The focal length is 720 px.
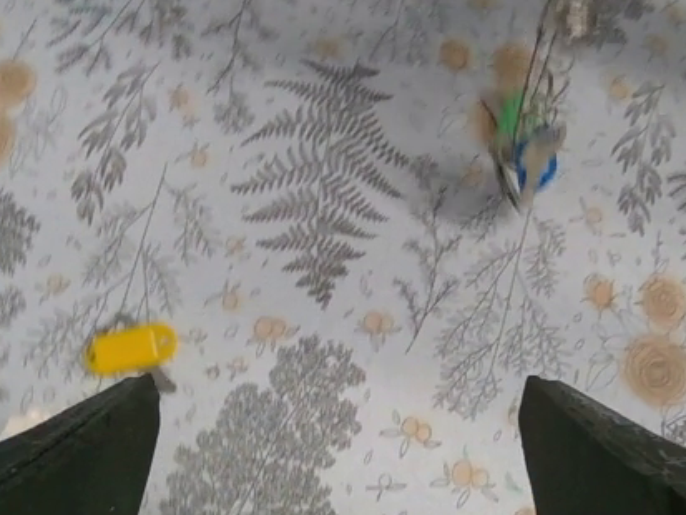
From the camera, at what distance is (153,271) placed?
1.310ft

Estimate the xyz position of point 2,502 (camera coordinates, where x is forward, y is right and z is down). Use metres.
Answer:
(0.082, -0.040, 0.029)

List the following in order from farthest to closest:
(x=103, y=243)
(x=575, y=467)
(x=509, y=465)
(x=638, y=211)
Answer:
1. (x=638, y=211)
2. (x=103, y=243)
3. (x=509, y=465)
4. (x=575, y=467)

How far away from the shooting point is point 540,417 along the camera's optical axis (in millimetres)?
129

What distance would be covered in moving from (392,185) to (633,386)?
0.179 meters

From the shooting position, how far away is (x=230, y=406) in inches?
14.86

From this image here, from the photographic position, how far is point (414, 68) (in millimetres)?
455

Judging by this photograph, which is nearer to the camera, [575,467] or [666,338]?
[575,467]

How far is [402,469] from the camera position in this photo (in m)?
0.372

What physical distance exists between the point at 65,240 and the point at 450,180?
0.738 feet

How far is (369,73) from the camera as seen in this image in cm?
45.2

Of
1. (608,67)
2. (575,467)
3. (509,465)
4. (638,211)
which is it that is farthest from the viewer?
(608,67)

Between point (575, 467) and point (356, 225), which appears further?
point (356, 225)

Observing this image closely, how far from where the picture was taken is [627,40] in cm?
47.3

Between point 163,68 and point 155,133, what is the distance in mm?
44

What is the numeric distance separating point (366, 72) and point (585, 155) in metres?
0.144

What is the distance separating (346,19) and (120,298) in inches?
8.84

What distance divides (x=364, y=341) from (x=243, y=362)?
0.067 meters

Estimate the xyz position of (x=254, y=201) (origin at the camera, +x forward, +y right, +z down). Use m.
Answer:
(0.418, -0.051, -0.031)

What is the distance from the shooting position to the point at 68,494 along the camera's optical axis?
101 millimetres

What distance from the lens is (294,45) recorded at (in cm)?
45.4

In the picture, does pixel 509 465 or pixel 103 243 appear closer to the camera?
pixel 509 465

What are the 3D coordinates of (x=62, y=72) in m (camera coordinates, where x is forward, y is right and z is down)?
(0.437, -0.169, -0.111)
